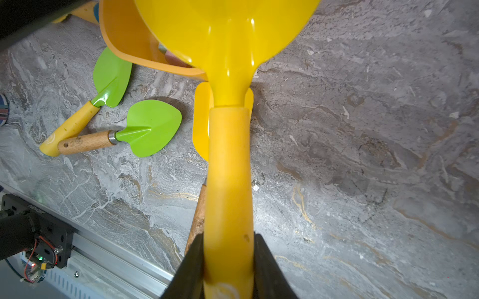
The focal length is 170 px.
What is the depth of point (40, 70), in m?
0.309
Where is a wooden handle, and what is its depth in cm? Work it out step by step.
Position in the image: (92, 141)
Endpoints: (57, 148), (108, 138)
Span in pixels = sqrt((108 - 57)**2 + (148 - 138)**2) = 52 px
Physical span ~ 7.7 cm
Distance from the camera = focal length * physical span / span in pixels = 170 * 7.7 / 52 = 25.2 cm
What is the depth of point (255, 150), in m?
0.196
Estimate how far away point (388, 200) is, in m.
0.160
